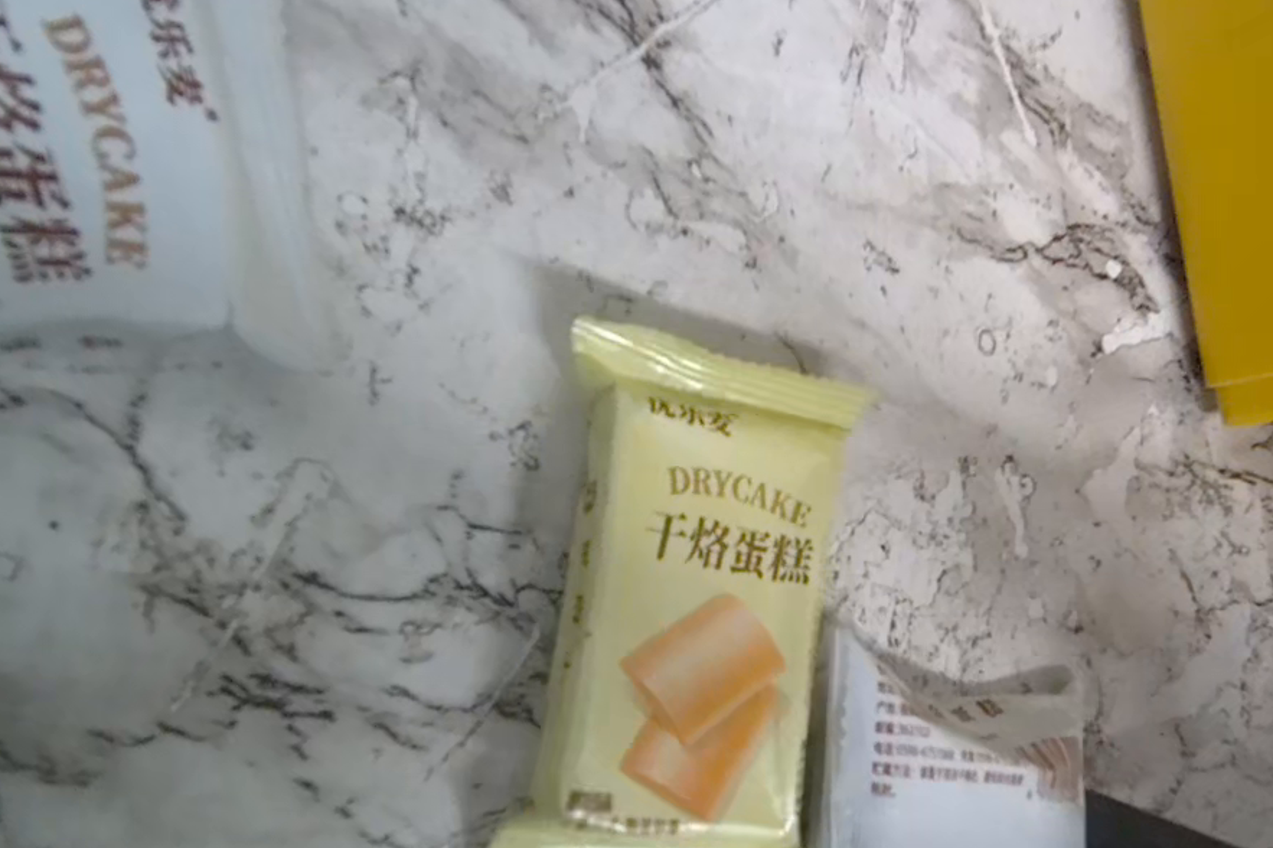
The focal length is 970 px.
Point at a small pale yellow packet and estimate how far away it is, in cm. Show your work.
Location: (701, 531)
Opposite edges: (564, 599), (816, 641)
Apparent size = √((816 − 564)² + (641 − 599)²) = 255 px
Real size ≈ 4.2 cm
Distance = focal length × real size ÷ apparent size = 970 × 4.2 ÷ 255 = 16.0 cm
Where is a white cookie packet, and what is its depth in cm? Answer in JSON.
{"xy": [950, 765], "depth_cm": 16.5}
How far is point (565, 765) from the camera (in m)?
0.137
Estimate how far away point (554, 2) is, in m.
0.154
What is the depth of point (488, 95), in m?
0.148
